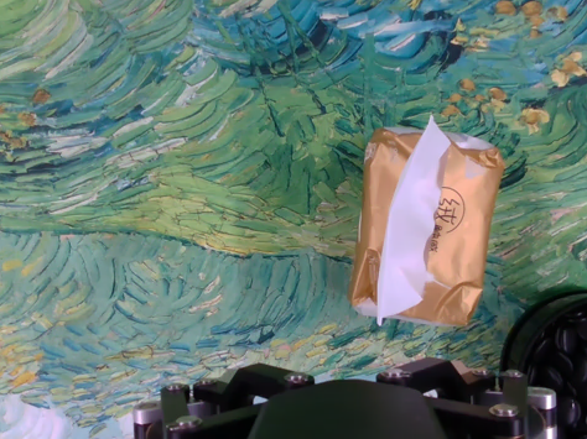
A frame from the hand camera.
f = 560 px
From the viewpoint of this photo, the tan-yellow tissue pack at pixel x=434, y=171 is 35.9cm away.
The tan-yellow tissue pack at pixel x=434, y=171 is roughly 8.9cm across.
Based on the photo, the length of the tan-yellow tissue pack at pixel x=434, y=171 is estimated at 13.3cm.
